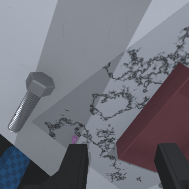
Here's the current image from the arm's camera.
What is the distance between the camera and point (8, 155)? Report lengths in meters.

1.261 m or so.

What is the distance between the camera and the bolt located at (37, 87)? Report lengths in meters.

0.188 m or so.

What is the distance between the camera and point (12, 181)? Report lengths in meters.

1.173 m or so.

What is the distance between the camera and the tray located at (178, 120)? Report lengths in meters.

0.240 m or so.

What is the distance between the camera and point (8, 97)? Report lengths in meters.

0.235 m or so.

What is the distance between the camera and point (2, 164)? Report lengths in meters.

1.193 m or so.

